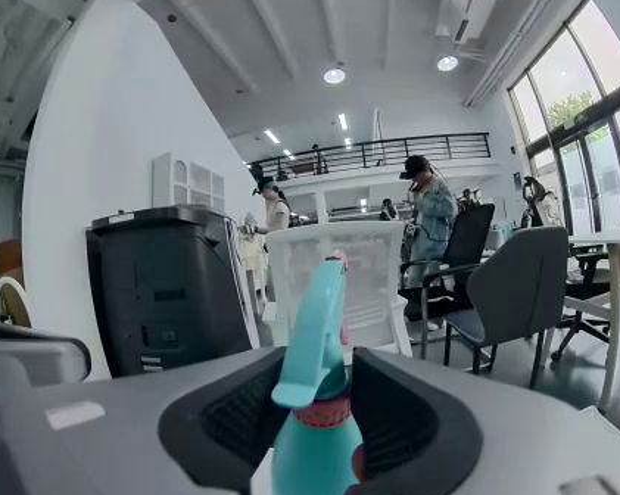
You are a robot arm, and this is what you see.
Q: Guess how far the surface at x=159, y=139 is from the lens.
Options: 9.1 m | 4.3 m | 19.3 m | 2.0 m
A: 2.0 m
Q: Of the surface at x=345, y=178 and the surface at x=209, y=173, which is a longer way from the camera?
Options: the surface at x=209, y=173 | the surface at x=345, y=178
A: the surface at x=345, y=178
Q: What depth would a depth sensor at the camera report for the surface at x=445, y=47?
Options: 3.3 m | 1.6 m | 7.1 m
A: 3.3 m
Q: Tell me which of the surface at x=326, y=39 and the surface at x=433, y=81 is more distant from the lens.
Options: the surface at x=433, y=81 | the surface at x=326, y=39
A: the surface at x=433, y=81
